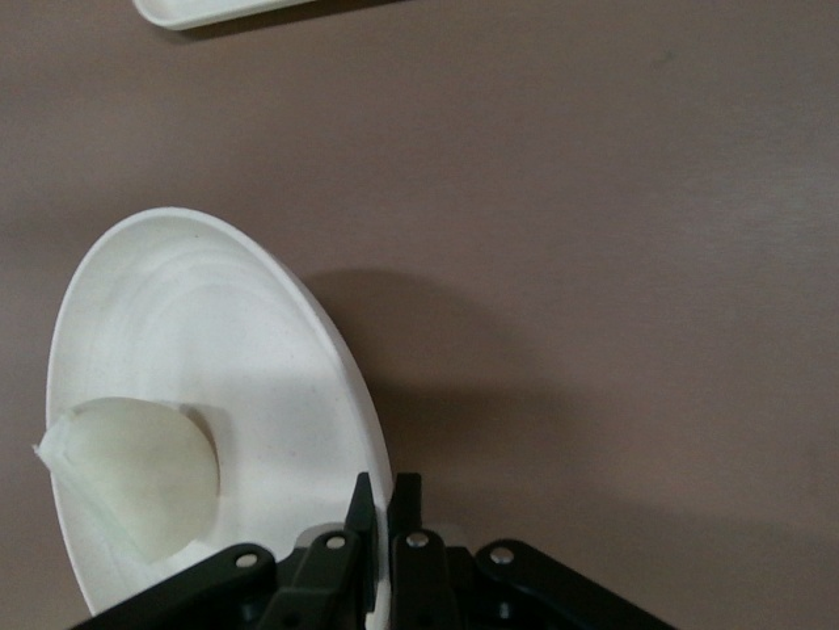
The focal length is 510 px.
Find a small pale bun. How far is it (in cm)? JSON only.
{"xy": [133, 474], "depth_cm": 18.6}
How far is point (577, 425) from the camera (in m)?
0.198
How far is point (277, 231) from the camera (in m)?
0.250
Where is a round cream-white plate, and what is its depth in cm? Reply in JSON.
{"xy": [211, 316], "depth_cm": 20.3}
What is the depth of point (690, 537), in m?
0.183
